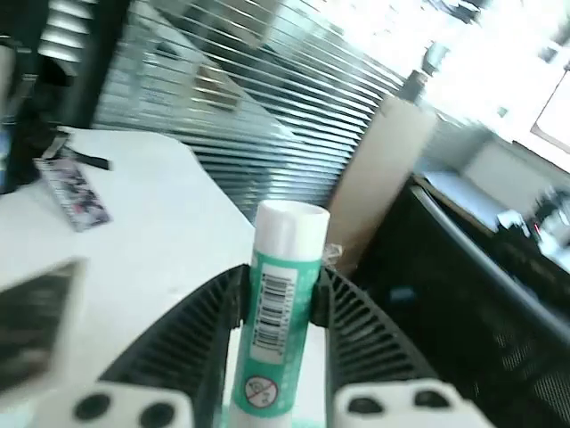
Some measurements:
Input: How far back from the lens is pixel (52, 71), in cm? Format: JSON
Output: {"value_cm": 50.2}
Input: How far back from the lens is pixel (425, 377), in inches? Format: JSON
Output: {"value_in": 3.4}
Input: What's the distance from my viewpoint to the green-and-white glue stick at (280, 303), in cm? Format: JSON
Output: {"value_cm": 12.5}
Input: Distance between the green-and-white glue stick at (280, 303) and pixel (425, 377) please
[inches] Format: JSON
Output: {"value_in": 2.0}
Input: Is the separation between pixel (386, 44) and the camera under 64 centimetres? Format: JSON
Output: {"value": false}
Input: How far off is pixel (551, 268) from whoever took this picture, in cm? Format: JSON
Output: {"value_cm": 118.0}
